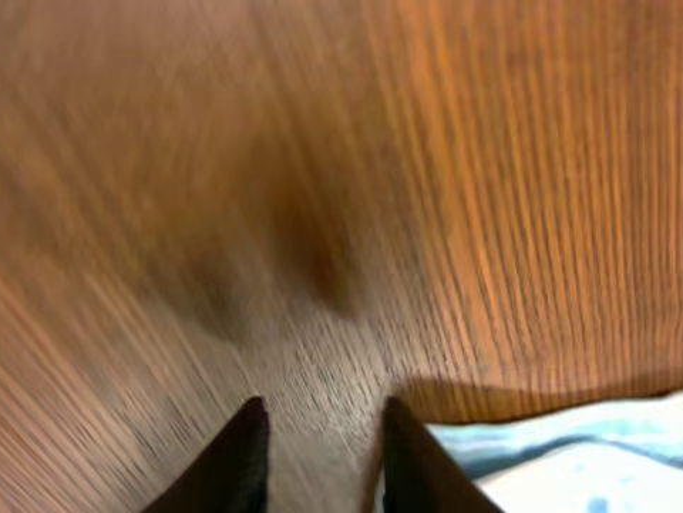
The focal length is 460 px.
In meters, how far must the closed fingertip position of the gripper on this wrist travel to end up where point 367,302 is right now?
0.029

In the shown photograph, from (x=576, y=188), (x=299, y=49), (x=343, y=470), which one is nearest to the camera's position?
(x=299, y=49)

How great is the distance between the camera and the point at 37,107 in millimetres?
82

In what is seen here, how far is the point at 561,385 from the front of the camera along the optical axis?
0.130 metres

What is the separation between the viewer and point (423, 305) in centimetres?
11.2

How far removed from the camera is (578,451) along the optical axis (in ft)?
0.441

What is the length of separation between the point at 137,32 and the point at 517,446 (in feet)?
0.455

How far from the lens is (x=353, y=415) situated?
12.2 cm

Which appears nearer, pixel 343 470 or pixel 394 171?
pixel 394 171

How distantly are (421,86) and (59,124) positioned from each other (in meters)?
0.069

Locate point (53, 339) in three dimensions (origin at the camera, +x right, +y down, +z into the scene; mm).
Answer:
(-64, 18, 100)

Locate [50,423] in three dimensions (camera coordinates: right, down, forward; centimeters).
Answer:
(-7.0, 4.0, 10.8)

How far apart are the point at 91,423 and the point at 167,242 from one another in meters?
0.052

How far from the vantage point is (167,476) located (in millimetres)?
120

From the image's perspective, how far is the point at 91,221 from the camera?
9.1cm

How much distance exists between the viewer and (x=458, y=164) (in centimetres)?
9.9

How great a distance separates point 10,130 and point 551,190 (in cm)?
11.1

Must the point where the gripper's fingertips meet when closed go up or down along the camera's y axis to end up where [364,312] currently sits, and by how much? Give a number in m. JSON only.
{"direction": "up", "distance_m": 0.021}

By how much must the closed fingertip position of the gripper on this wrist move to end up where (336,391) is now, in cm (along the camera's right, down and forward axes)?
(0.2, 0.0, 2.3)

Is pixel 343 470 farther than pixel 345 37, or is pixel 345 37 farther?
pixel 343 470

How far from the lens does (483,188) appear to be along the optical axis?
10.3 centimetres

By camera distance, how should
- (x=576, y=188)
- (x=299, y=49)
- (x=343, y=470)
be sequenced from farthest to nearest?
(x=343, y=470) > (x=576, y=188) > (x=299, y=49)

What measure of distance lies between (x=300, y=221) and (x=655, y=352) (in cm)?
10.9

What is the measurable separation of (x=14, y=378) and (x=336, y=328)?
0.243 ft

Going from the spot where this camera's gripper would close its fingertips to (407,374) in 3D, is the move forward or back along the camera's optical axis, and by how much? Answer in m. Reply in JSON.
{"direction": "forward", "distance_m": 0.025}

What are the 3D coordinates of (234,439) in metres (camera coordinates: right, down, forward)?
(-0.017, 0.029, 0.073)
